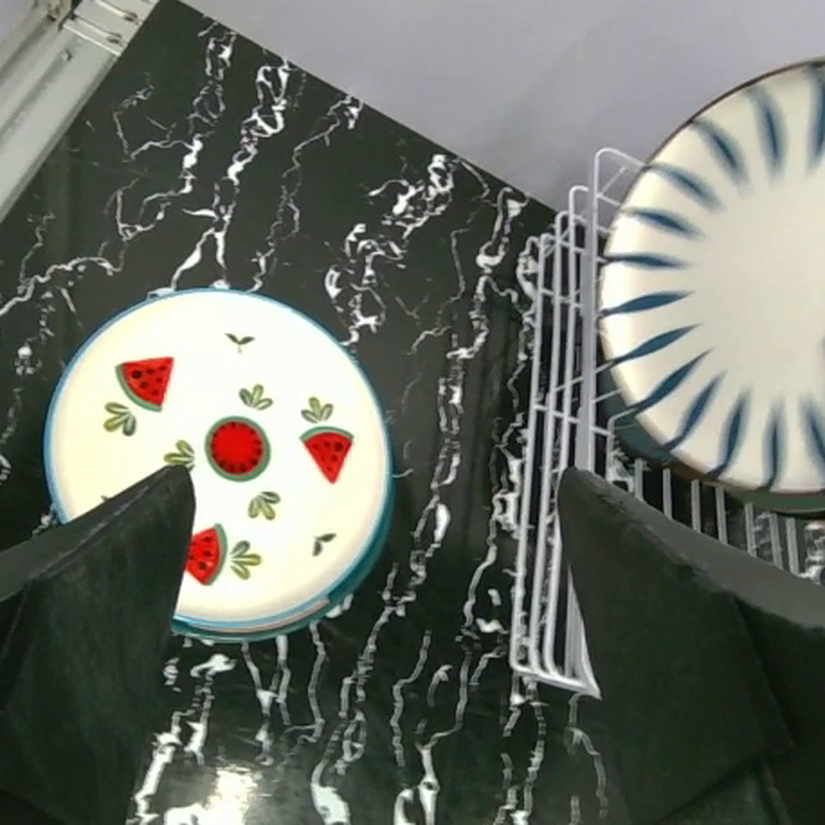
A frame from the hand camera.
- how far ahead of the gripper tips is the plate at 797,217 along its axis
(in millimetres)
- About 209 mm.
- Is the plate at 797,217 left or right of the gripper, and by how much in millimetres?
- 200 mm right.
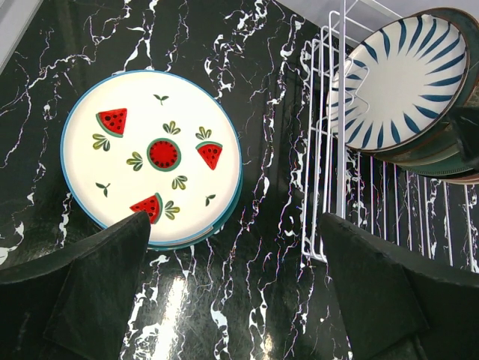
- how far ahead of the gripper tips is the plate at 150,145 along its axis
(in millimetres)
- About 176 mm.
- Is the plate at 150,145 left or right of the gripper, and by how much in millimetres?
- 106 mm left.
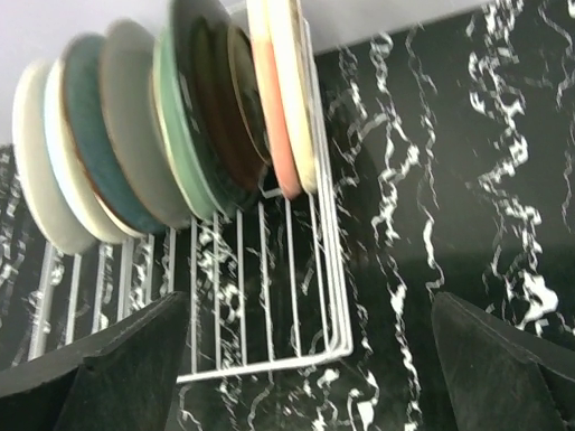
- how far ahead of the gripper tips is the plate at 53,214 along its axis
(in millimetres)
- About 204 mm.
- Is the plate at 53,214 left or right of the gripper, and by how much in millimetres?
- 241 mm left.
